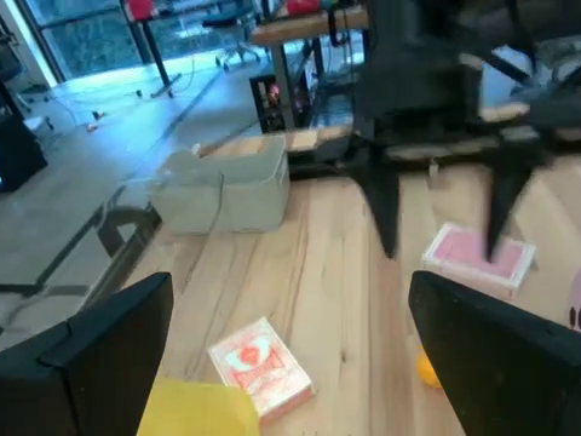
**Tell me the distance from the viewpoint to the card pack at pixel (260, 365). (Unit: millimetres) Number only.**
351

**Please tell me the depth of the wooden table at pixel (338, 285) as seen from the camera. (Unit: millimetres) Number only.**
438

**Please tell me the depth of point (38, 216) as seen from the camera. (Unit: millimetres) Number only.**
2544

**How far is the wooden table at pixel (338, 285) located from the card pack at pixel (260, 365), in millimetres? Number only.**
131

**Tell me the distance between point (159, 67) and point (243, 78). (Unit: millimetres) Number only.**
956

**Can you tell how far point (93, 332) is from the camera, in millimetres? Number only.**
66

